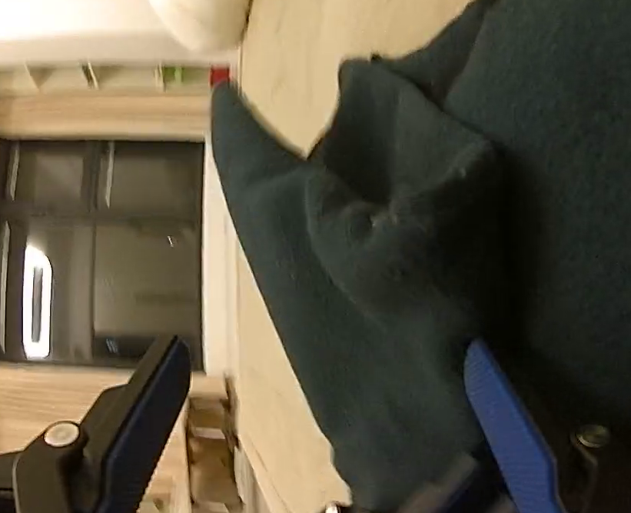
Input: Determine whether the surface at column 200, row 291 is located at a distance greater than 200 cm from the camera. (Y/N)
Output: Y
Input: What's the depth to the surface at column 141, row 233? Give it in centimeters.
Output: 287.6
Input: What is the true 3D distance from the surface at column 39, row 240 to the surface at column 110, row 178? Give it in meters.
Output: 0.628
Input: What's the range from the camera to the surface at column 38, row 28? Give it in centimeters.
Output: 193.1
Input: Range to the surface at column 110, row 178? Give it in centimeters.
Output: 282.6
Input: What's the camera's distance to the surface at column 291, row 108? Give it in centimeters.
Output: 63.6
